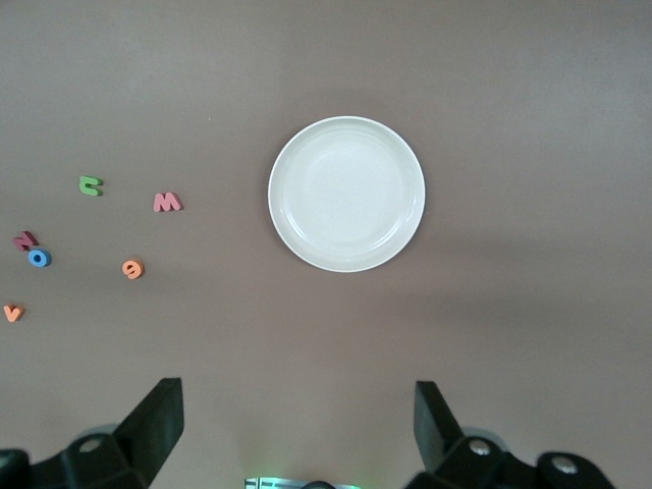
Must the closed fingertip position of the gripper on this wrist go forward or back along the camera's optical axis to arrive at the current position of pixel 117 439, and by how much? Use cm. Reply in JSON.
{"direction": "back", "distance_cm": 5.1}

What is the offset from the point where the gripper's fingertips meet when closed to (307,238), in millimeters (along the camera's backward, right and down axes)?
(-368, -18, -69)

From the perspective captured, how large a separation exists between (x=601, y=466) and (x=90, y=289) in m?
0.83

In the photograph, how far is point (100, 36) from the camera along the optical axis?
0.48 metres

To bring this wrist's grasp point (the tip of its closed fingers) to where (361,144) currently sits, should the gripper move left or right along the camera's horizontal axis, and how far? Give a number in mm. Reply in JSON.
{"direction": "right", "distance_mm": 52}

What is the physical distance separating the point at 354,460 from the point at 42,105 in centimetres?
68.3

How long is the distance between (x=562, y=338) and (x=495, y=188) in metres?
0.25

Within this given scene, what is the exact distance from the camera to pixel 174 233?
543 mm

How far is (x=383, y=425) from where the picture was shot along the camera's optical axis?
0.62 metres

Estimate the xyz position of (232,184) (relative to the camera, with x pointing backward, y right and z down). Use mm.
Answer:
(-524, -127, -81)

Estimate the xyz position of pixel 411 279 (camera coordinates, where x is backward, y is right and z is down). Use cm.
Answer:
(-55.2, 11.5, 4.7)

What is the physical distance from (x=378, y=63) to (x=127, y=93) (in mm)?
317

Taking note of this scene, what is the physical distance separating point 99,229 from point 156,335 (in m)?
0.17

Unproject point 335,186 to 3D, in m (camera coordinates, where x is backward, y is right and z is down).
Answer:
(-0.517, 0.009, -0.077)

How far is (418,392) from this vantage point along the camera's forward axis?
0.470ft

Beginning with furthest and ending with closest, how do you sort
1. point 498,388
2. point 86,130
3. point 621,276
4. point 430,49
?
point 498,388
point 621,276
point 86,130
point 430,49

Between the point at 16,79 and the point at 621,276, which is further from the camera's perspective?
the point at 621,276

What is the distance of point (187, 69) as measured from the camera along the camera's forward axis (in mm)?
487

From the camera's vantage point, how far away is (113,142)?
0.51m

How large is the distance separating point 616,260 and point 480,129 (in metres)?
0.27

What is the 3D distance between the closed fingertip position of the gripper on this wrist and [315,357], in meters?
0.44

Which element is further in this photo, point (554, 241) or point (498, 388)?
point (498, 388)

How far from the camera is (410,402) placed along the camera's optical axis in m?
0.60

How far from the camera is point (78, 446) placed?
0.340 ft

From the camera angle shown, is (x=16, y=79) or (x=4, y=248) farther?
(x=4, y=248)

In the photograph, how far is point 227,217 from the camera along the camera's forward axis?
0.54m

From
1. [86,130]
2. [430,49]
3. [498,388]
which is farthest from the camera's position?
[498,388]
